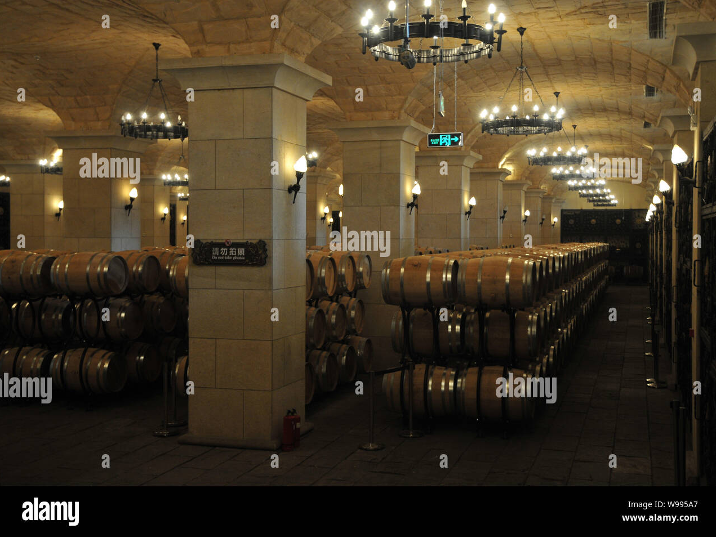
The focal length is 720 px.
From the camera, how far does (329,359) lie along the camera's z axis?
9.85 meters

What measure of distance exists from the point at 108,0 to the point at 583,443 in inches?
314

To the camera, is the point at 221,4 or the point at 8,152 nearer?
the point at 221,4

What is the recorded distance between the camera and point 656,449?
7569 mm

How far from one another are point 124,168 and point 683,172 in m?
10.2

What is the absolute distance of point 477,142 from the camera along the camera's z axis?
71.7 feet

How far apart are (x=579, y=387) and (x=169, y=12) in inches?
308

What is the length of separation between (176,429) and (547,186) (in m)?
35.1

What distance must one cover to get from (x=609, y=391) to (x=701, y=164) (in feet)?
18.1

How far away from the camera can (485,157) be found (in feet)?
74.5

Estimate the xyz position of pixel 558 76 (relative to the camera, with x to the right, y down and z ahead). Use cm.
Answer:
(437, -418, 1560)

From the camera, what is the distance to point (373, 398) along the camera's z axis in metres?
7.32

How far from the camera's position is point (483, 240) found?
22786mm

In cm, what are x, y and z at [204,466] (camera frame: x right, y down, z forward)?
(-149, 192, 693)

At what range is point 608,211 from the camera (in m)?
43.1

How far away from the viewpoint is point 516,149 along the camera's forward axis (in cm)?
2559

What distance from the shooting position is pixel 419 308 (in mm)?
8553

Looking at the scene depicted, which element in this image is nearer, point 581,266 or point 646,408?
point 646,408

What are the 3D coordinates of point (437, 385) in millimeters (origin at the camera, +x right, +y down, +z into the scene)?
(910, 1327, 8154)

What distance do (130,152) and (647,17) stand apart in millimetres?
9466
